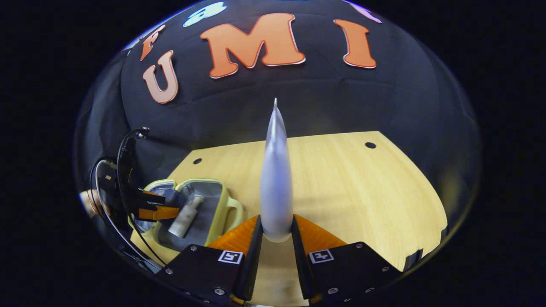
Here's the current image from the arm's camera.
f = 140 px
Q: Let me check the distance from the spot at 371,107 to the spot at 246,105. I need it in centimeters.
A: 54.6
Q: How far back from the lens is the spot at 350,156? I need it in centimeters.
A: 45.6
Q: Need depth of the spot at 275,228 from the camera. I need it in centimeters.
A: 11.0
